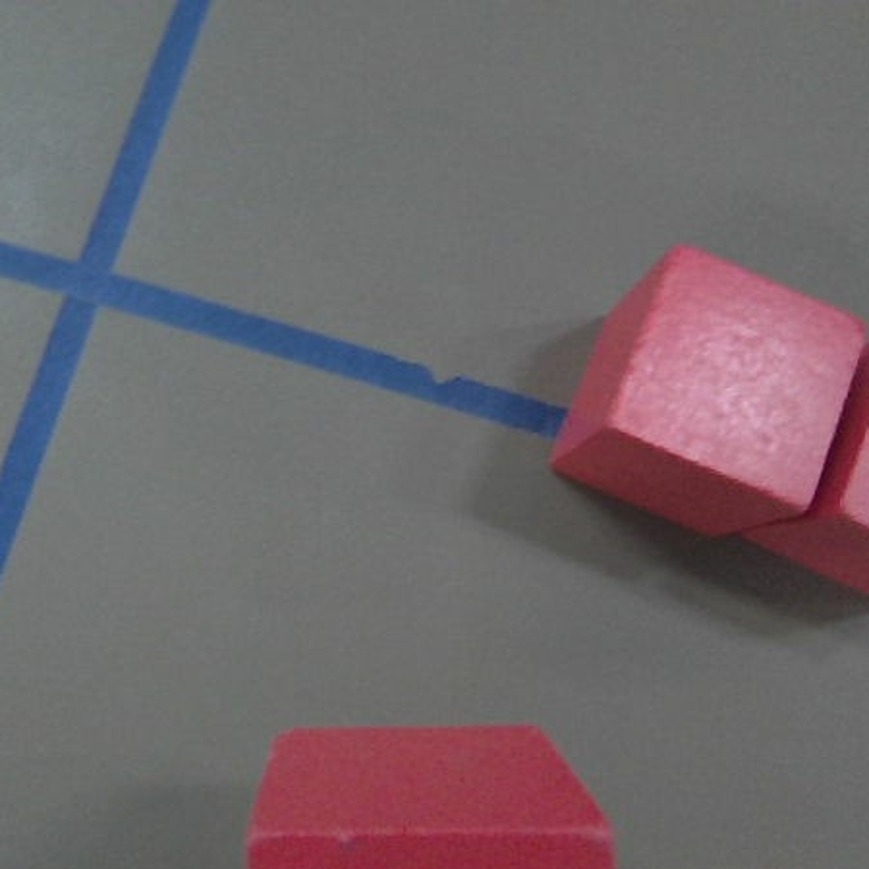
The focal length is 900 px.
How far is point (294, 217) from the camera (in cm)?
26.2
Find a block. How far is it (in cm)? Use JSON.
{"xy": [705, 410], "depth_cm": 20.7}
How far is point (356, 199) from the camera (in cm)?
26.4
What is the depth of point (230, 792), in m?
0.235
